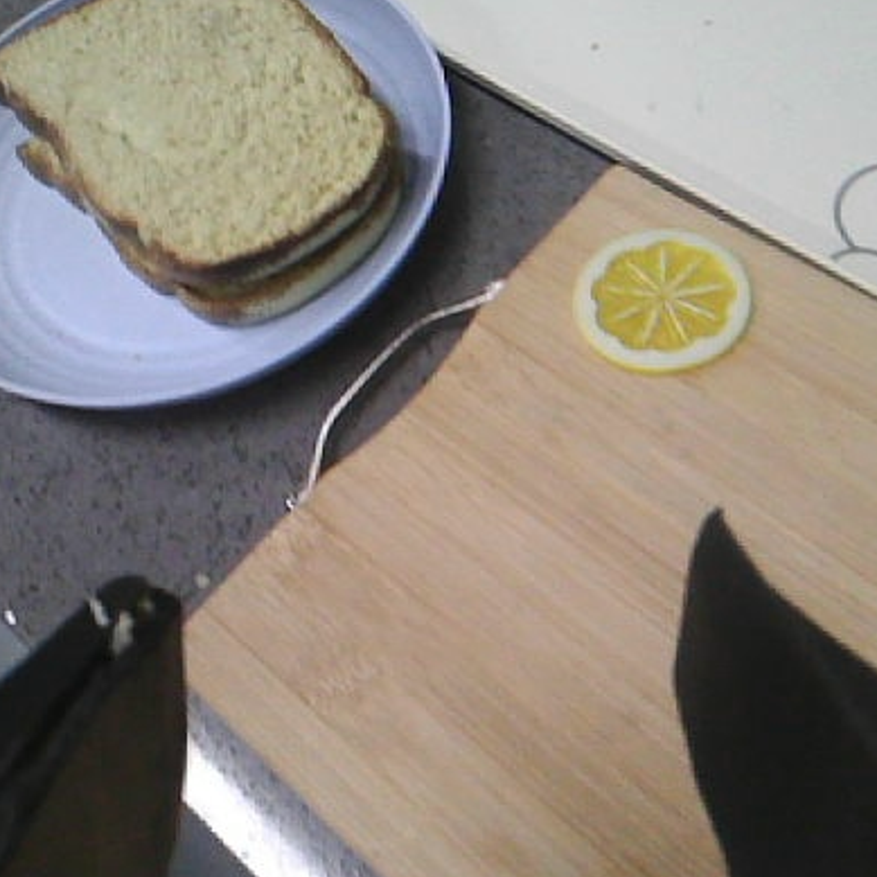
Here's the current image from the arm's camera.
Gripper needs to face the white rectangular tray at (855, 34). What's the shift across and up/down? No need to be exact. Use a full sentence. In the wrist camera view, aligning the jaws with the white rectangular tray takes a move of 7 in to the right and 1 in up.
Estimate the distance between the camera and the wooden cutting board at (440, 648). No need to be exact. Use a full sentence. The wooden cutting board at (440, 648) sits 13 in from the camera.
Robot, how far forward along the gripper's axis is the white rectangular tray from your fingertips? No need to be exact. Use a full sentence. For the fingertips to be even with the white rectangular tray, the arm must advance 14 in.
